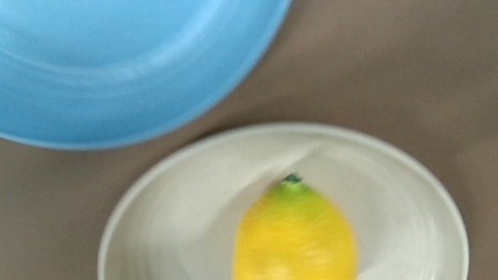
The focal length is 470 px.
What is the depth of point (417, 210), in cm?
23.5
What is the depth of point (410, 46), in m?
0.220
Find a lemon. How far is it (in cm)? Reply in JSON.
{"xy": [296, 245], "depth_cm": 21.4}
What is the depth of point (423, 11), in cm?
21.2
